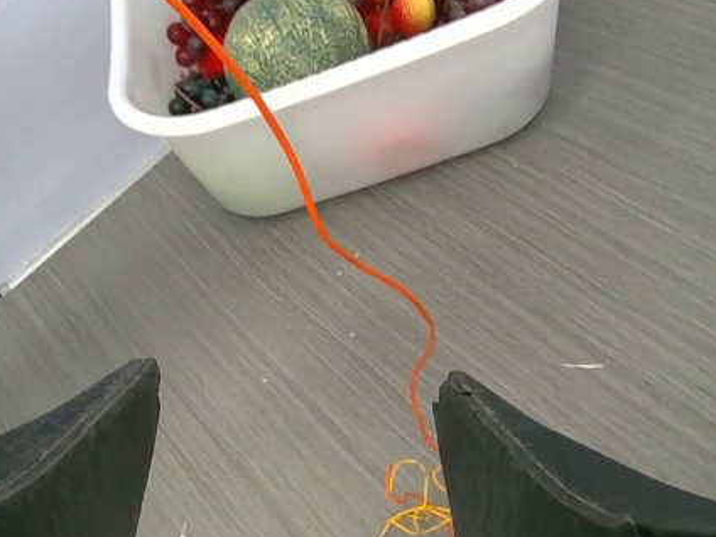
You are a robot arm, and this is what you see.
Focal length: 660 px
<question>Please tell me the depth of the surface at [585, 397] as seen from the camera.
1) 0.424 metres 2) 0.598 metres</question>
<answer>1) 0.424 metres</answer>
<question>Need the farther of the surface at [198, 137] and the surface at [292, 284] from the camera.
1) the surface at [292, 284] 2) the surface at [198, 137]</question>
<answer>1) the surface at [292, 284]</answer>
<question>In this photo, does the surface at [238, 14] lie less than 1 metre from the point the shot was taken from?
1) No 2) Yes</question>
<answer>2) Yes</answer>
